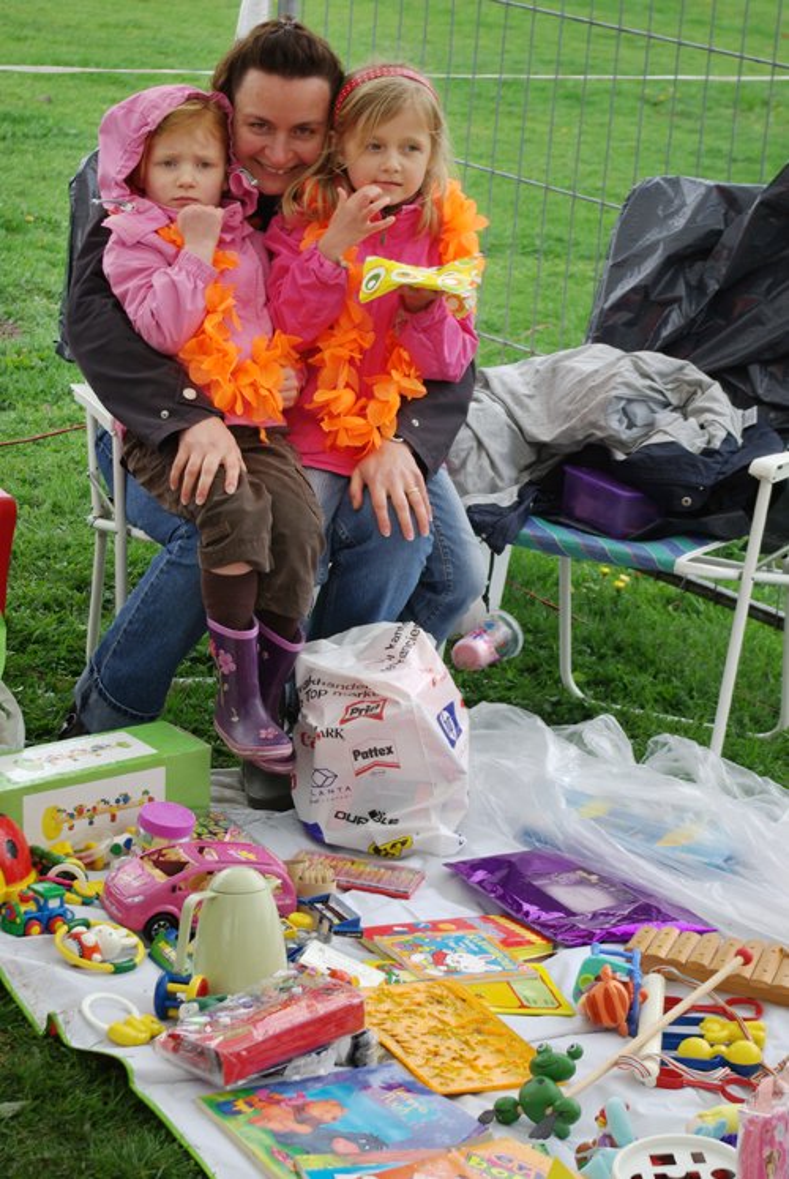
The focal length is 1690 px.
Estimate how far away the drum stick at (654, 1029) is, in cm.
245.3
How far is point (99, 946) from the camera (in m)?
2.588
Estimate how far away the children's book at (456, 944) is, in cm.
273.6
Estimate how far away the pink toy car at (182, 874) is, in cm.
272.9
